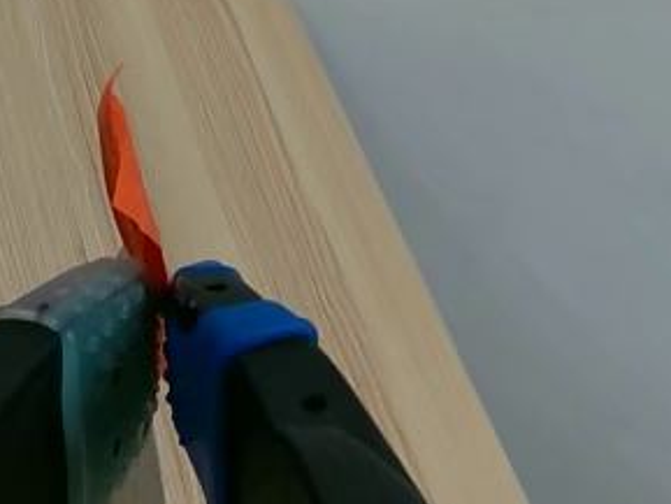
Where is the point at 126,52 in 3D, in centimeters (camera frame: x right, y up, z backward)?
(-15.1, 14.4, -64.9)

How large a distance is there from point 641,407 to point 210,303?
1.009m

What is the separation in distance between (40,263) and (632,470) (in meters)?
0.840

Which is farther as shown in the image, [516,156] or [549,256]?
[549,256]

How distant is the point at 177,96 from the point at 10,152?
147 mm

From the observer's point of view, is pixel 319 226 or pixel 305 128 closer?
pixel 319 226

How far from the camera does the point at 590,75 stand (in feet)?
2.645

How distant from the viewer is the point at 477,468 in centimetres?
57.8

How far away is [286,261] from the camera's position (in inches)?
23.71

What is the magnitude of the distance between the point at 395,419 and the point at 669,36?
0.418 meters

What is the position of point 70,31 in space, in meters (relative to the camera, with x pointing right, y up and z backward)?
(-0.188, 0.157, -0.634)

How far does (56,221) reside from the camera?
0.526 meters

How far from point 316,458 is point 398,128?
2.661 ft

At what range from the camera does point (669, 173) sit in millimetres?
851

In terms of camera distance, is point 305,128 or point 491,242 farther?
point 491,242

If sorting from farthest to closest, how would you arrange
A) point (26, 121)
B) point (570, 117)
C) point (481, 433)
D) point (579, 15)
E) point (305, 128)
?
point (570, 117), point (579, 15), point (305, 128), point (481, 433), point (26, 121)

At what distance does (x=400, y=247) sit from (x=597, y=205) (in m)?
0.298

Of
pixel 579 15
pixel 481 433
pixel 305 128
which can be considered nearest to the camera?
pixel 481 433

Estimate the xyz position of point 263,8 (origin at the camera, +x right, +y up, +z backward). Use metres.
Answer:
(-0.062, 0.207, -0.775)

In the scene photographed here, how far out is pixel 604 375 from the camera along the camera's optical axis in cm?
102.3

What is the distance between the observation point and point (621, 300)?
3.129 feet

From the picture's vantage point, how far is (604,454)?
1.105 metres

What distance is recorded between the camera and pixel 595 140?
33.28 inches
